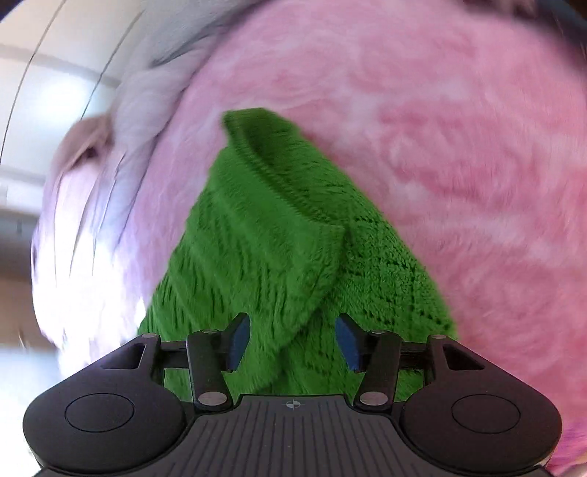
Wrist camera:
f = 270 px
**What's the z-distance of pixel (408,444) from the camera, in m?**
Pixel (408,444) sits about 0.044 m away.

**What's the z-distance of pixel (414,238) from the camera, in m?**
Pixel (414,238) sits about 0.180 m away.

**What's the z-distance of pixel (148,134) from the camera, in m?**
Pixel (148,134) sits about 0.491 m away.

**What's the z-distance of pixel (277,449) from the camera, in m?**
Pixel (277,449) sits about 0.044 m away.

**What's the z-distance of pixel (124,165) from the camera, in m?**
Pixel (124,165) sits about 0.506 m away.

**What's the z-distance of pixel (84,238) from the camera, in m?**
Pixel (84,238) sits about 0.549 m away.

